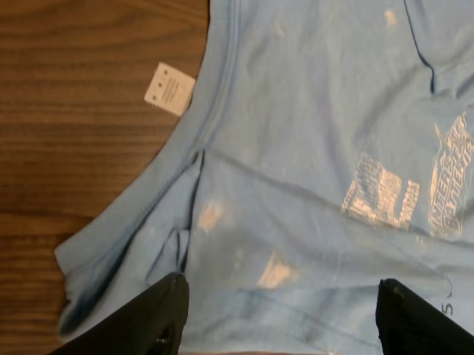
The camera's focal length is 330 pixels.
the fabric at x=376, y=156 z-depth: 26.5 centimeters.
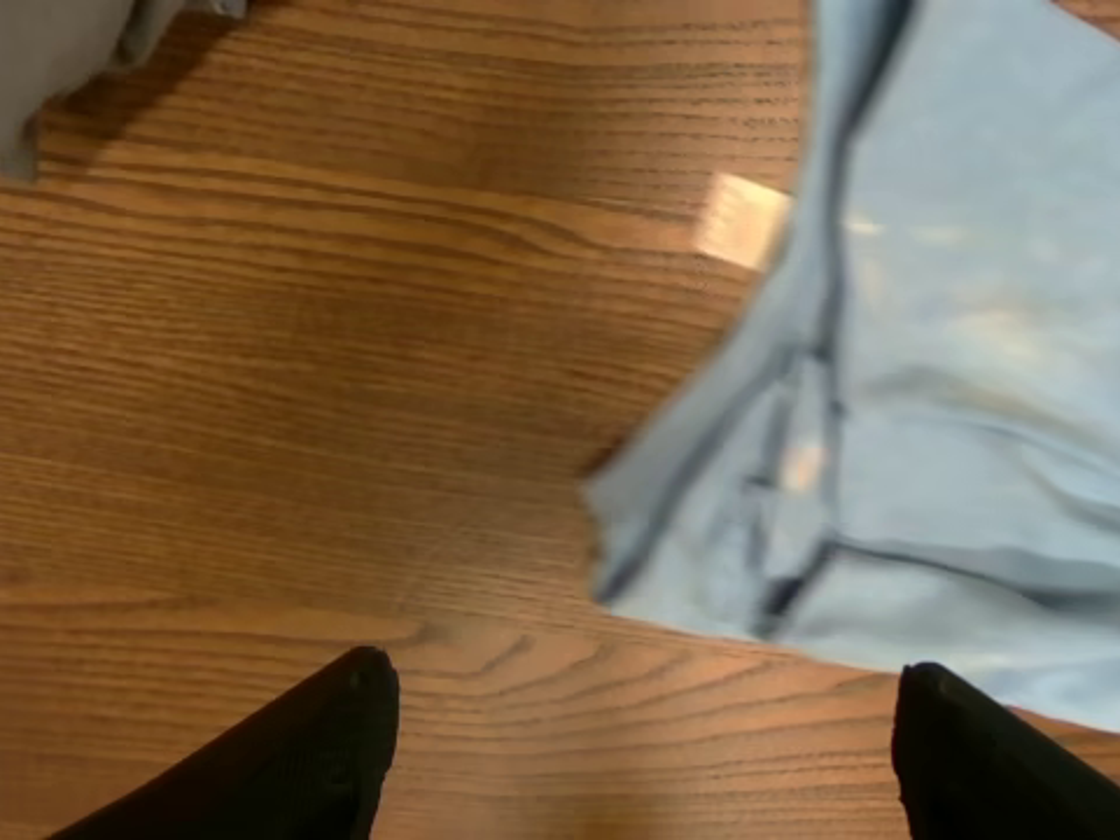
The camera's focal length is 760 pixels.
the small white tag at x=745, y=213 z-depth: 24.6 centimeters.
